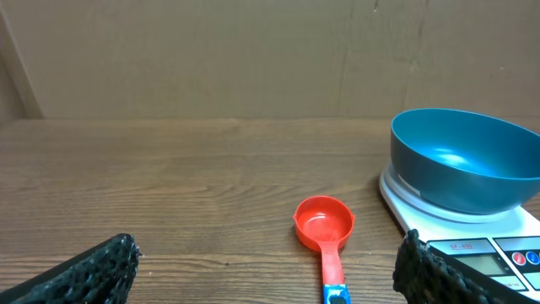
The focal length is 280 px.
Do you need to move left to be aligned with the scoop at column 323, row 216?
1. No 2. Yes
1

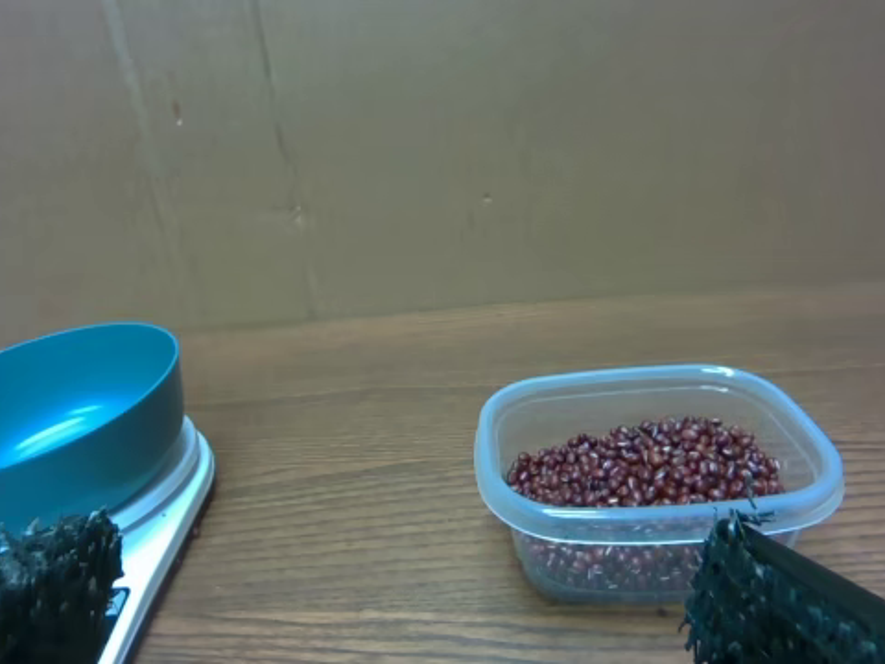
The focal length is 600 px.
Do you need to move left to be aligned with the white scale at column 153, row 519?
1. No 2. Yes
2

